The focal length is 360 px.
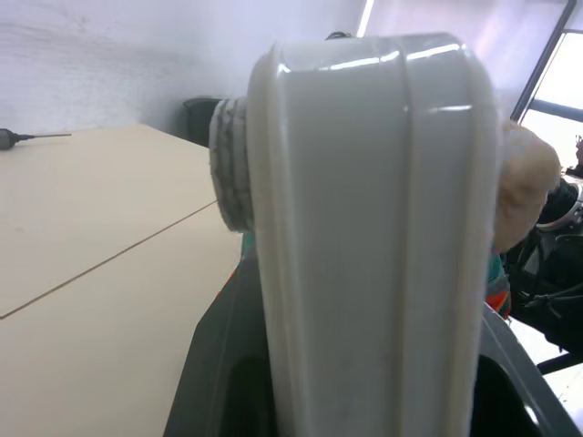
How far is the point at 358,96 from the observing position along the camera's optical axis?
60 millimetres

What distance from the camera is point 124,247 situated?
0.39m

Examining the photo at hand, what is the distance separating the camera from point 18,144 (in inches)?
21.67

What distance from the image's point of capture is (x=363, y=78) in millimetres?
60

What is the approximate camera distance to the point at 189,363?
0.06 metres

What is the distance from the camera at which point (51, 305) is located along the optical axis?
29.7 centimetres

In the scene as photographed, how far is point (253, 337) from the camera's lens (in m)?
0.06

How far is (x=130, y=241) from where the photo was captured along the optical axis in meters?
0.40

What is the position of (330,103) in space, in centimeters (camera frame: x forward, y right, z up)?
(5.9, 0.6, 1.9)

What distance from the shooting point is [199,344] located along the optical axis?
0.206ft

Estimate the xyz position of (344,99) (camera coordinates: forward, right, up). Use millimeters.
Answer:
(60, 9, 20)
